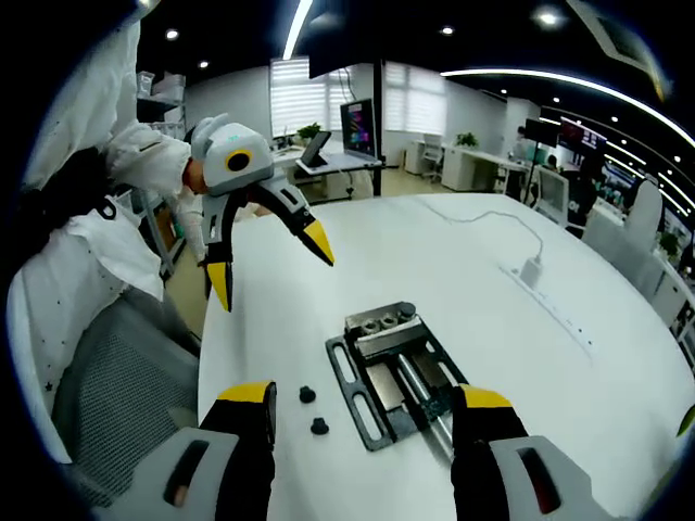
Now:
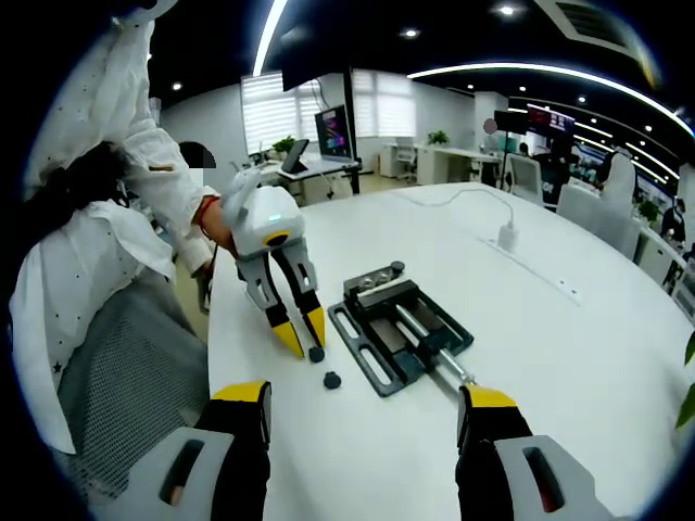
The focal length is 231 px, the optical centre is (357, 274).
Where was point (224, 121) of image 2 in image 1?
[250, 101]
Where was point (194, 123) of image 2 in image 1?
[221, 101]
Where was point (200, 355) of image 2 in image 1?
[192, 370]
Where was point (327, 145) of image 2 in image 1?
[350, 139]
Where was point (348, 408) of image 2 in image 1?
[334, 457]
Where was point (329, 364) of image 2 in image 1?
[319, 407]
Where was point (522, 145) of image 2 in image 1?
[551, 158]
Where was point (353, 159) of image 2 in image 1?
[376, 157]
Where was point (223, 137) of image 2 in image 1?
[248, 117]
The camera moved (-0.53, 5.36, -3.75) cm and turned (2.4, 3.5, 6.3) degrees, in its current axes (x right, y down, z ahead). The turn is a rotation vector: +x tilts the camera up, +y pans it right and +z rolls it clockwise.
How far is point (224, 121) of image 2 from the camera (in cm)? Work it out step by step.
Match in image 1: (250, 101)
Lens distortion: too large to triangulate
Depth: about 297.9 cm
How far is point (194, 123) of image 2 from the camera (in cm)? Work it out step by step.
Match in image 1: (221, 101)
Lens distortion: too large to triangulate
Depth: about 271.5 cm
